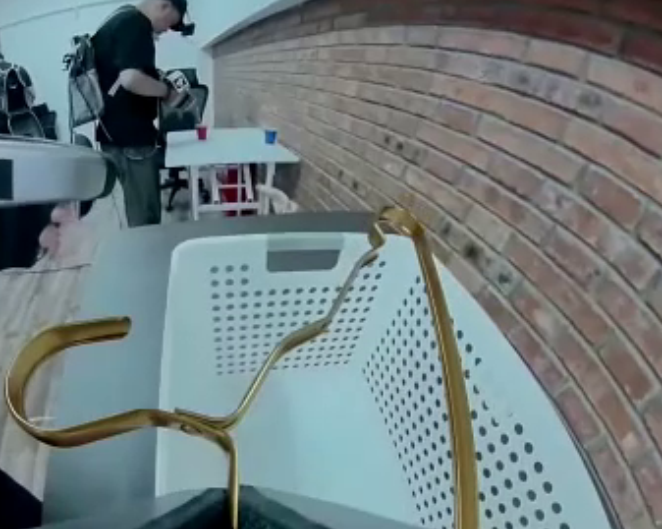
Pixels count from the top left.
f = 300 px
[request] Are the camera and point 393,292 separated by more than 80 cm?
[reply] no
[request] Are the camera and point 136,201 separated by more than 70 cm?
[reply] yes
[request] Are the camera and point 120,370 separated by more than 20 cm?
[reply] yes
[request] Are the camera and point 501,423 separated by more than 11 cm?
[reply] yes
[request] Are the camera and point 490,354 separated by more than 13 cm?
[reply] yes
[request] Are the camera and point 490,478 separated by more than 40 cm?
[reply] no
